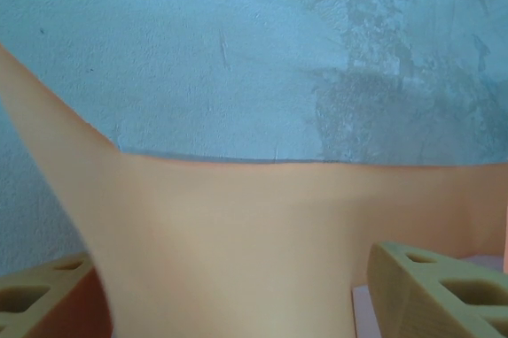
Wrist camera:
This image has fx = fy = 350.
What distance is the paper near <233, 255> from the camera at, in cm? Answer in a sentence. Answer: By my estimate, the paper near <233, 255> is 16.9 cm from the camera.
how far sideways is the paper near <233, 255> from the tool tip
In cm, please. Answer in a sentence. Answer: Measured left/right from the fingertips, the paper near <233, 255> sits 0.4 cm left.
